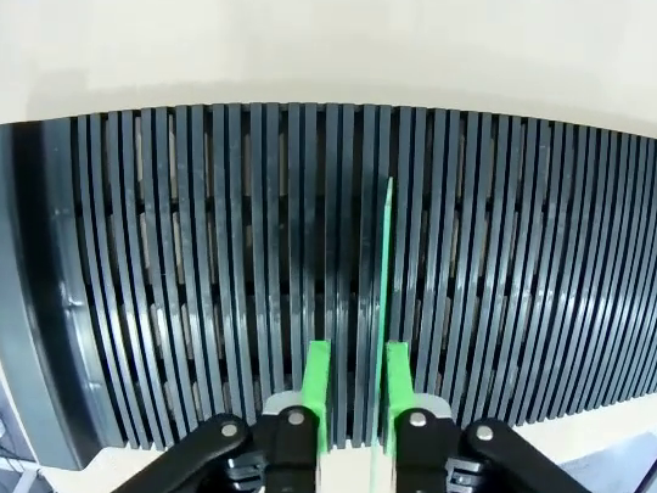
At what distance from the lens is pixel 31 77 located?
0.176 meters

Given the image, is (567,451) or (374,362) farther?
(567,451)

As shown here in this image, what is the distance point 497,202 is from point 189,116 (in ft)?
0.474

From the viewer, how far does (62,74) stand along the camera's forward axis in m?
0.179

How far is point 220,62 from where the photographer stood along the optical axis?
0.615 ft

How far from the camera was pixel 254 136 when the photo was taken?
0.176 m

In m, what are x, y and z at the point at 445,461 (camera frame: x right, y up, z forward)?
(0.027, -0.050, 0.089)

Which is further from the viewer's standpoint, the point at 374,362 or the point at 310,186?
the point at 374,362

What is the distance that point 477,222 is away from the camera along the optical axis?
0.644 feet

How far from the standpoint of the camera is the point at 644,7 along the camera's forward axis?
0.192 meters

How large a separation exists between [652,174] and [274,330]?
0.227m

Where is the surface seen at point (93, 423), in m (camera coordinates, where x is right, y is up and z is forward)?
(-0.130, -0.096, 0.200)

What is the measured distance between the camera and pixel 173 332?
197mm

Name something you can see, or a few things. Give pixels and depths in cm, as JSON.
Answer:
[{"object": "black rack", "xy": [180, 261], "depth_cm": 19.1}]

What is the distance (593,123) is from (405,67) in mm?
117

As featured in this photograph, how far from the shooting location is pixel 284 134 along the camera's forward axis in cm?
18.0

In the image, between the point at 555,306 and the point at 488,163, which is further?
the point at 555,306

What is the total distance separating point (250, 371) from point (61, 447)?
0.115m
